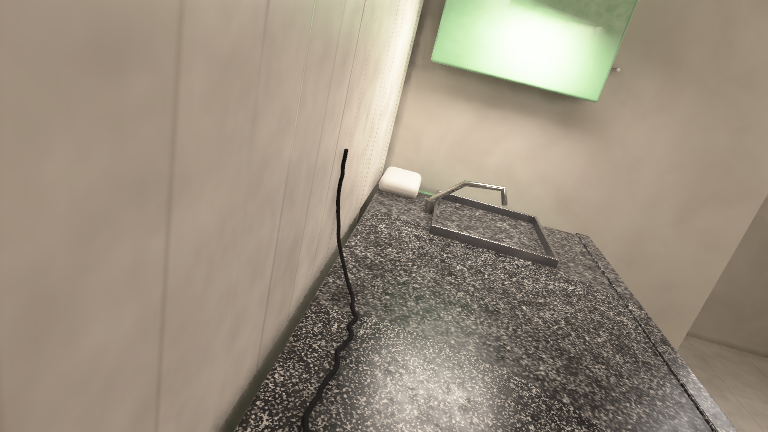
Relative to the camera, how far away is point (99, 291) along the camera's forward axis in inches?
14.46

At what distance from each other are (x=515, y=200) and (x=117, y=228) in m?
2.347

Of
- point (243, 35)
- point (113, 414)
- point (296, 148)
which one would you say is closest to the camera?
point (113, 414)

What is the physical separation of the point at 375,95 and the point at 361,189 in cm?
44.5

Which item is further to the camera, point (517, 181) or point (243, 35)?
point (517, 181)

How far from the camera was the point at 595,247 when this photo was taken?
7.057 ft

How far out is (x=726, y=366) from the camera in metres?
3.235

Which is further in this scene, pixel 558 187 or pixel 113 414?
pixel 558 187

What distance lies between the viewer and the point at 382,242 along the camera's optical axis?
1.655 m

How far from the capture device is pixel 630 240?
97.68 inches

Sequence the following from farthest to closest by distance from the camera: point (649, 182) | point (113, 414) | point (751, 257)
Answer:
point (751, 257)
point (649, 182)
point (113, 414)

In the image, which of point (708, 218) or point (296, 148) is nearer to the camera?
point (296, 148)

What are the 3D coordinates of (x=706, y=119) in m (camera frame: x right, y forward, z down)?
(1.623, 2.223, -0.486)

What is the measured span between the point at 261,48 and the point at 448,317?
95.2 centimetres

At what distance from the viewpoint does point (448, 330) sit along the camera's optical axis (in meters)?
1.220

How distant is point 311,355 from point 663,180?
219.1 cm

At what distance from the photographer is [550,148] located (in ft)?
7.817

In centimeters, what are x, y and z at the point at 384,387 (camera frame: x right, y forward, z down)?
(0.1, 96.1, 37.3)

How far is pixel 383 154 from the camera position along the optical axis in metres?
2.349

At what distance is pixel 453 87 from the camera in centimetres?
235.5

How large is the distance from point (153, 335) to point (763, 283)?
4.223m

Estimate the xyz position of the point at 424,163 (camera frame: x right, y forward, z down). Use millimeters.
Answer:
(230, 2513, -299)

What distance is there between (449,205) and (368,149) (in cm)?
69.8
